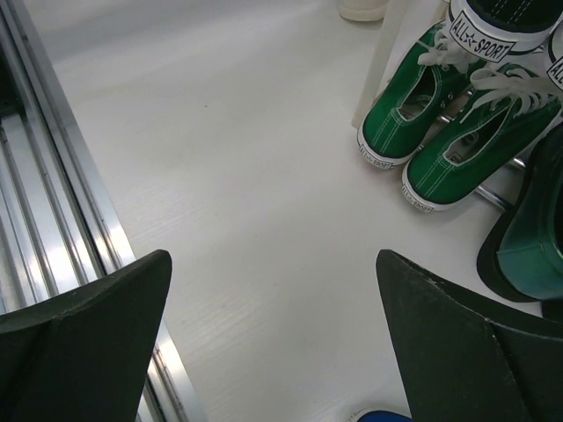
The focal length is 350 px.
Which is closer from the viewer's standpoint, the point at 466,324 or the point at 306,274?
the point at 466,324

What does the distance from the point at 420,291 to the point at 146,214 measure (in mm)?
338

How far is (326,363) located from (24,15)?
2.081ft

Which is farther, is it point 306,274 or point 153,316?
point 306,274

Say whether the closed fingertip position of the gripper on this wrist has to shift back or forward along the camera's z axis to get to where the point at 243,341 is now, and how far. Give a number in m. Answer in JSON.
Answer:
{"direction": "forward", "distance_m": 0.183}

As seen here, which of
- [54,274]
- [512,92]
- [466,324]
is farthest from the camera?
[54,274]

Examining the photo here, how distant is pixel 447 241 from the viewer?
1.240ft

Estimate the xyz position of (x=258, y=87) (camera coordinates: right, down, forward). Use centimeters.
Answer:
(-3.1, -16.9, 45.9)

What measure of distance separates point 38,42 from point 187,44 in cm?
21.2

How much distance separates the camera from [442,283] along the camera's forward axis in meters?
0.108

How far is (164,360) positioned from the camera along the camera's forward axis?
1.061 ft

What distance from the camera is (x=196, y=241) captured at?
37.1 centimetres

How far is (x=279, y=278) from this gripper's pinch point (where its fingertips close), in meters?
0.213

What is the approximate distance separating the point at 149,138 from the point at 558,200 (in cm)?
43.1

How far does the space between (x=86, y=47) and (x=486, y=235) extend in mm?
578

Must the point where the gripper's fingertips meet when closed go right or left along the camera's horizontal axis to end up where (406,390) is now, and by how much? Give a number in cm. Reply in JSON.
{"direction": "right", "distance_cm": 4.7}

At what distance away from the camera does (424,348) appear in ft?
0.338

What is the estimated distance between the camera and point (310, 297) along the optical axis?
13.78 inches

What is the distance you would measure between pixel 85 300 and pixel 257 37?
494 mm

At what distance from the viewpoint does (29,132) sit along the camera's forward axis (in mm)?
424

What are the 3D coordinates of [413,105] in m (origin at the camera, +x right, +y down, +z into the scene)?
(0.133, -0.110, 0.348)

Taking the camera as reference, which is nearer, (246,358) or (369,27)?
(246,358)

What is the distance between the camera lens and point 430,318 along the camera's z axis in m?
0.099

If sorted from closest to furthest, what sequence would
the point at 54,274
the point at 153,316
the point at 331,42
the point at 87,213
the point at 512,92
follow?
the point at 153,316, the point at 512,92, the point at 54,274, the point at 87,213, the point at 331,42

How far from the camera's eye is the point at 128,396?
0.356 ft

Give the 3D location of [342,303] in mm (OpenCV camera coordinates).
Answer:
(62, 91, 348)

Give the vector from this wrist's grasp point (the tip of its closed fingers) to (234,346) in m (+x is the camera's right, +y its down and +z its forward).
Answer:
(-0.041, 0.107, 0.181)
